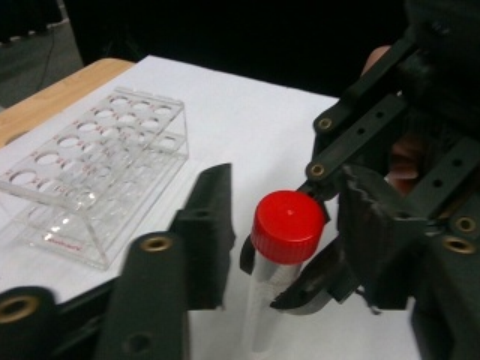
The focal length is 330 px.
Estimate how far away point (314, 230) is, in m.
0.095
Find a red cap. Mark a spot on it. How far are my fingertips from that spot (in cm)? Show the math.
Where the fingertips would meet: pixel (284, 202), depth ≈ 11.4 cm
Red cap: pixel (288, 225), depth ≈ 9.5 cm
Forward = object depth − fingertip depth = 9.5 − 11.4 = -1.9 cm
Right of the fingertips ≈ 0.0 cm
Down from the fingertips ≈ 0.6 cm
Distance = √(forward² + right² + down²) = √((-1.9)² + 0.0² + 0.6²) = 2.0 cm
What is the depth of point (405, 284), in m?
0.076
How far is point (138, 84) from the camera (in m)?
0.492
